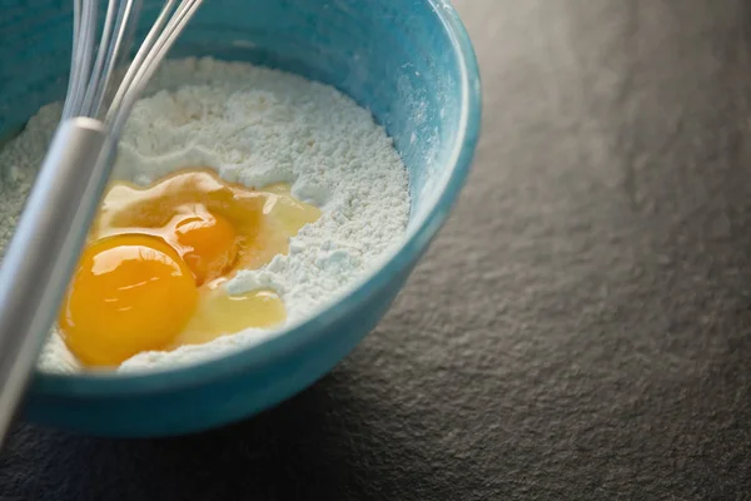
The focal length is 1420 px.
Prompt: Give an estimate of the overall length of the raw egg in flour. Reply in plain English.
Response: Measured along its longest side, the raw egg in flour is about 3.1 in.

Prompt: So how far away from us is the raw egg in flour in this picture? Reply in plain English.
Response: The photo places the raw egg in flour at a depth of 16.4 in.

